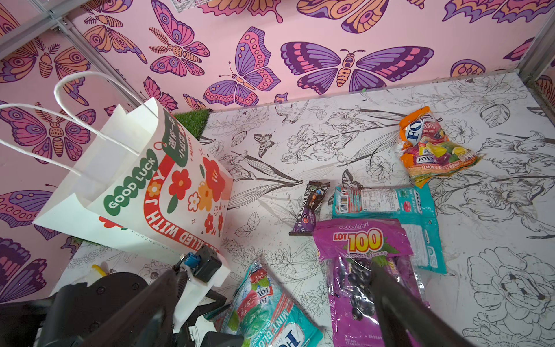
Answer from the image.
**Sideways move to line up with the purple grape bag seen at (353, 242), please. (in centimetres)**
11.7 cm to the right.

**Need depth of the purple grape bag seen at (353, 242) from the camera. (in centimetres)**
28.6 cm.

